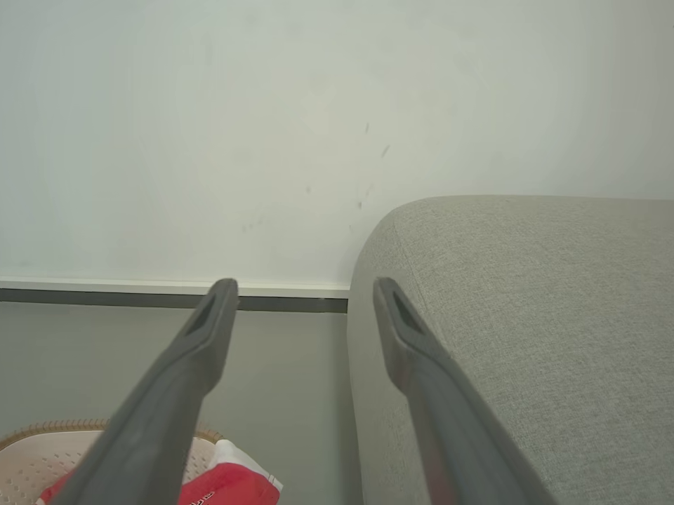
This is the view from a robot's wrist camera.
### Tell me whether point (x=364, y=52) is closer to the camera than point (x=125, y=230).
Yes.

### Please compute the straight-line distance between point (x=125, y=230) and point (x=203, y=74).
About 31.4 centimeters.

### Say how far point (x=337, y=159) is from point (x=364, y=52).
About 14.9 centimeters.

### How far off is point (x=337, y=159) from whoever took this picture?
About 56.0 centimeters.

